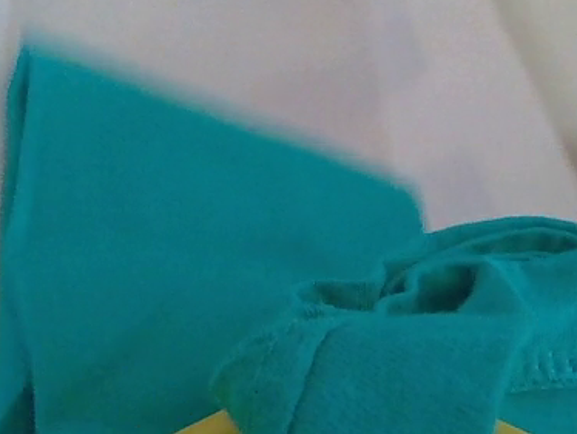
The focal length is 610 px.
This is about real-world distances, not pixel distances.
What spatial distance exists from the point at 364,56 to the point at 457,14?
220mm

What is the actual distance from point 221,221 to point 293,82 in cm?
11.0

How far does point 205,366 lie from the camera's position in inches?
8.40

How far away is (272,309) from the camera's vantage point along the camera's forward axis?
0.801ft

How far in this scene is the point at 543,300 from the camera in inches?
4.71

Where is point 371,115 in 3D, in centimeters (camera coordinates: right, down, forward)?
(5.1, -6.3, 37.2)

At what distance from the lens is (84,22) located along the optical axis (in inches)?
9.46

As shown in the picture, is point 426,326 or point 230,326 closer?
point 426,326

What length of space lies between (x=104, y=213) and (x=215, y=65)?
0.104 metres

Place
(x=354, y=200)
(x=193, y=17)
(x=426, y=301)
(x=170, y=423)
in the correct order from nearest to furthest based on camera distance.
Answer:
(x=426, y=301)
(x=170, y=423)
(x=193, y=17)
(x=354, y=200)

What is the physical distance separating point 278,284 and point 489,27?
486 mm

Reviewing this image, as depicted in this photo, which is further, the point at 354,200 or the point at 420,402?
the point at 354,200

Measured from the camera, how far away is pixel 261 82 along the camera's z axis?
30.5cm

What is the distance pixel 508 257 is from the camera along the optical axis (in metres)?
0.130

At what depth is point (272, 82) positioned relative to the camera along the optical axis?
1.023ft

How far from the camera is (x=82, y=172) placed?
21.3 cm

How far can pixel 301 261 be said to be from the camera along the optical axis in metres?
0.273

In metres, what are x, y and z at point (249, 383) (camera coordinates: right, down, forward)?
(-0.004, 0.018, 0.068)

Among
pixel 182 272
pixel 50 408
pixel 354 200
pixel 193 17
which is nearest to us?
pixel 50 408

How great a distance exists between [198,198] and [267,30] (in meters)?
0.127

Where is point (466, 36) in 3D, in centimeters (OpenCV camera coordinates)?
(17.0, -17.2, 55.7)

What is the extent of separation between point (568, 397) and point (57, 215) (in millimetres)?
157

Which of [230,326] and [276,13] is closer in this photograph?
[230,326]
